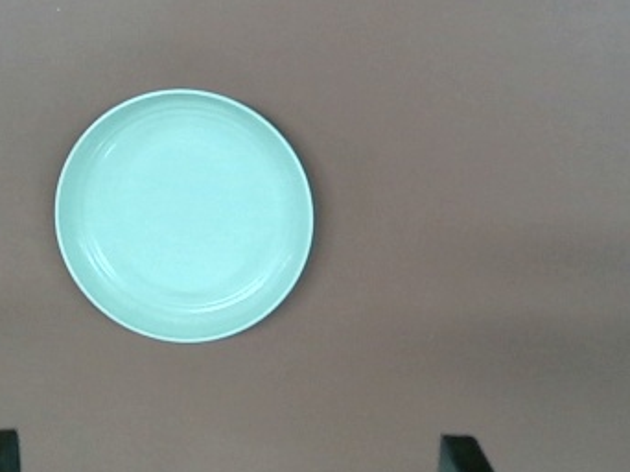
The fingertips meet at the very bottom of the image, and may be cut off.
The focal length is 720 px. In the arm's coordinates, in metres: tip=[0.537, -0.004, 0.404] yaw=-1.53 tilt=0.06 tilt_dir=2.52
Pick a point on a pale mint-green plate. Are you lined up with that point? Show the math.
Pale mint-green plate: at (186, 214)
Spot straight below the gripper: (281, 187)
Offset right in the picture ≈ -0.075 m
Offset up in the picture ≈ -0.024 m
Picture right, in the arm's axes = (cos(yaw), sin(yaw)) = (cos(-1.53), sin(-1.53)) = (0.041, -0.999)
Picture up, in the arm's axes = (-sin(yaw), cos(yaw)) = (0.999, 0.041)
Move = offset right × picture right + offset up × picture up = -0.075 × (0.041, -0.999) + (-0.024) × (0.999, 0.041) = (-0.027, 0.074) m
Target = tip + move = (0.537, -0.004) + (-0.027, 0.074) = (0.510, 0.070) m
Distance to move = √((-0.027)² + 0.074²) = 0.079 m
Lined up (within 0.02 m)? 0.079 ≥ 0.02, so no
